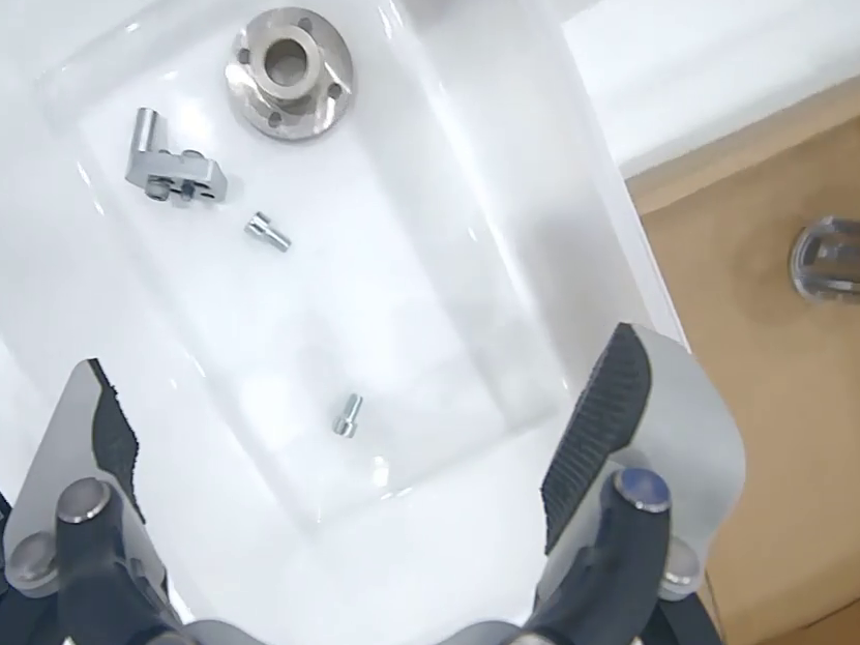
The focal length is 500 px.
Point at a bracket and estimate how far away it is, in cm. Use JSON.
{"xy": [174, 159], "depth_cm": 22.6}
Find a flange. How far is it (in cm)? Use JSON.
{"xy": [290, 74], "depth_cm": 21.8}
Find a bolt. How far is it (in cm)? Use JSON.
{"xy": [269, 232], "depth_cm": 24.6}
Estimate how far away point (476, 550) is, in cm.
28.7
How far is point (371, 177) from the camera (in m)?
0.244
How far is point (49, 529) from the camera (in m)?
0.078
